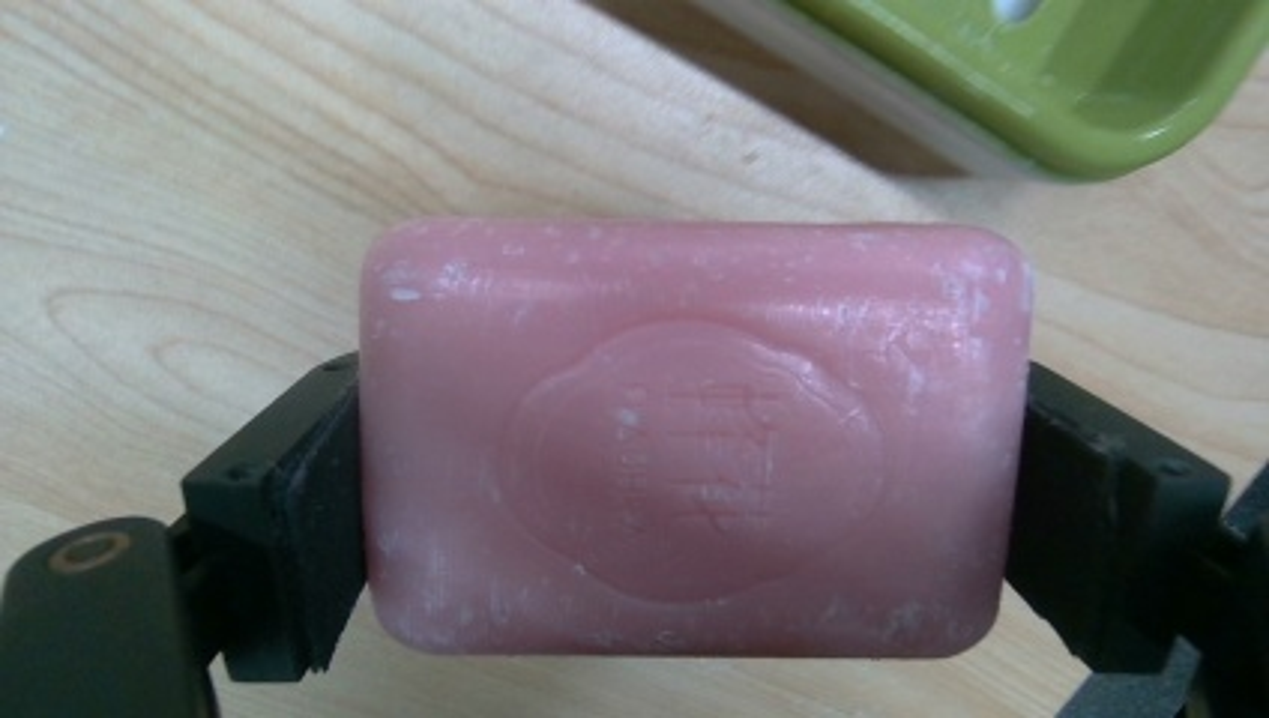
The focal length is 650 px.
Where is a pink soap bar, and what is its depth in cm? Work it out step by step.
Pixel: (692, 411)
Edges: (364, 434), (1016, 443)
Size in the image = √((1016 − 364)² + (443 − 434)²) = 652 px
Real size ≈ 7.0 cm
Distance from the camera = focal length × real size ÷ size in the image = 650 × 7.0 ÷ 652 = 7.0 cm
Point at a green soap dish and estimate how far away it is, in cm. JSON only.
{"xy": [926, 55], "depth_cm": 9.9}
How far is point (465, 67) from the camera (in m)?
0.126
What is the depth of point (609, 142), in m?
0.133
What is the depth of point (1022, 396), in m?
0.069
